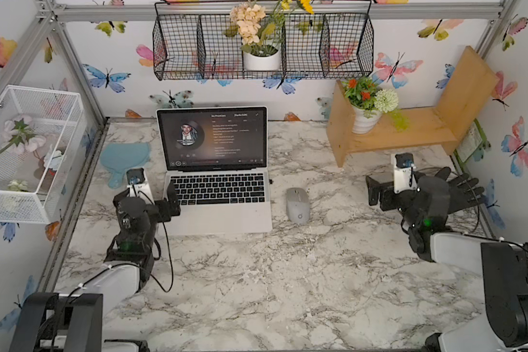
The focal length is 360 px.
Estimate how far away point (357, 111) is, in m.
0.994
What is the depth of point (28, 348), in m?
0.433
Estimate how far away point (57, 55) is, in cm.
102.1
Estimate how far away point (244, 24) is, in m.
0.829
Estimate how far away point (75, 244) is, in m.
0.953
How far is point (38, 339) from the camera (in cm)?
47.1
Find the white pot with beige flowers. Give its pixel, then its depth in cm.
(260, 46), 90.8 cm
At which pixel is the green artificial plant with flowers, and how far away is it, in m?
(362, 94), 0.974 m
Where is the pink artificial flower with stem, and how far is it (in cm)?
(18, 133), 73.0 cm
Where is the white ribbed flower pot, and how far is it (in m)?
(363, 121), 1.020 m
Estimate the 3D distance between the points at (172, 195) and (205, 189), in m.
0.225
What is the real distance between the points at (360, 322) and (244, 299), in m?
0.270
